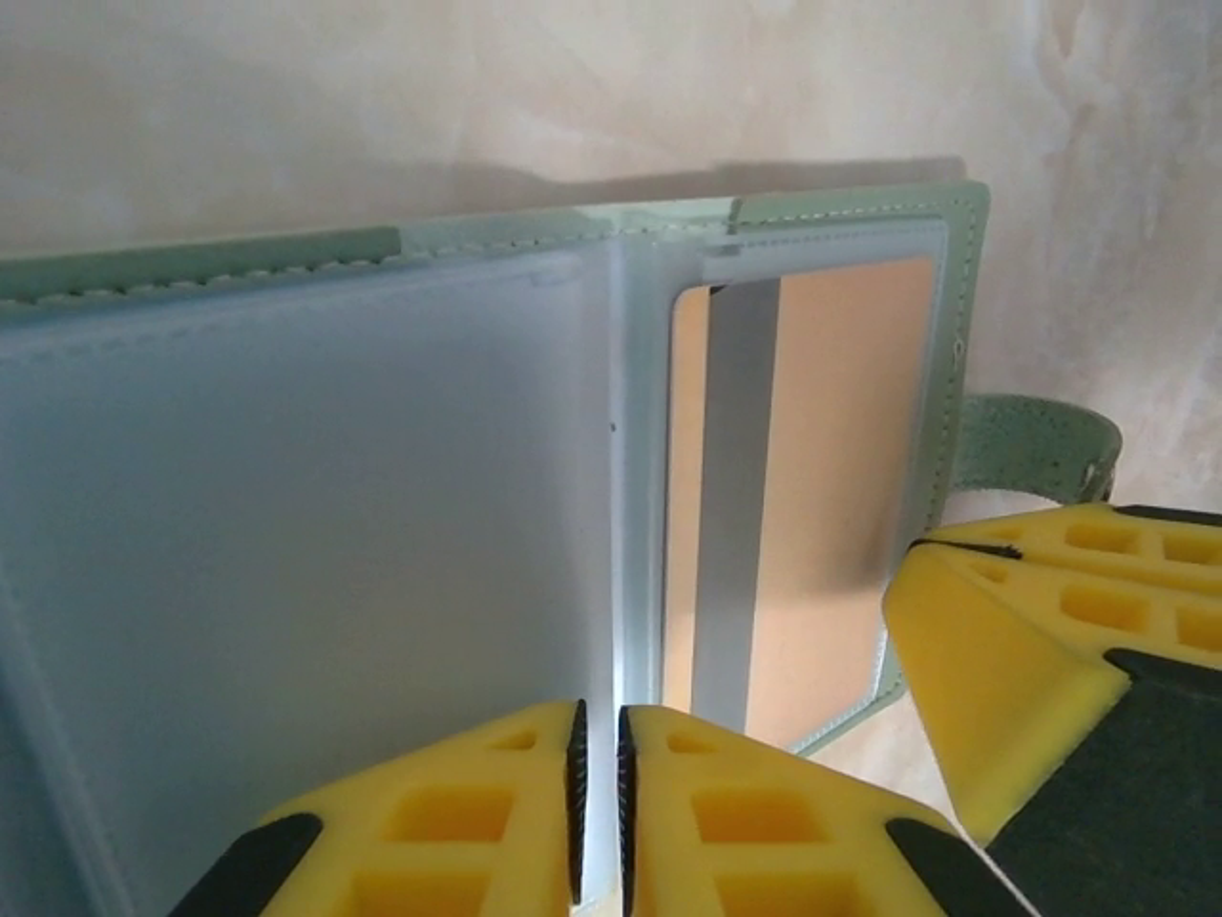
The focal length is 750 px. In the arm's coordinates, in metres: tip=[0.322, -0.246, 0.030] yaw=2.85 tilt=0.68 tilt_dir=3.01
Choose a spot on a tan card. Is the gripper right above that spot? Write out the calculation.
Tan card: at (841, 478)
Spot straight below the gripper: (564, 704)
Gap right in the image ≈ 0.056 m
Gap up in the image ≈ 0.020 m
Image right, in the arm's axes = (cos(yaw), sin(yaw)) = (cos(2.85), sin(2.85)) = (-0.958, 0.287)
Image up, in the arm's axes = (-sin(yaw), cos(yaw)) = (-0.287, -0.958)
Move = gap right × image right + gap up × image up = 0.056 × (-0.958, 0.287) + 0.020 × (-0.287, -0.958) = (-0.059, -0.003) m
Goal = tip + move = (0.322, -0.246) + (-0.059, -0.003) = (0.263, -0.249) m
Length of the move = √((-0.059)² + (-0.003)²) = 0.059 m
Lined up (within 0.02 m)? 0.059 ≥ 0.02, so no
